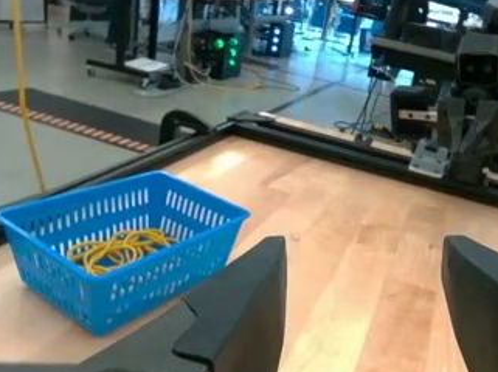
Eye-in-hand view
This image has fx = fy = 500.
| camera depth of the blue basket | 45 centimeters |
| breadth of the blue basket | 16 centimeters |
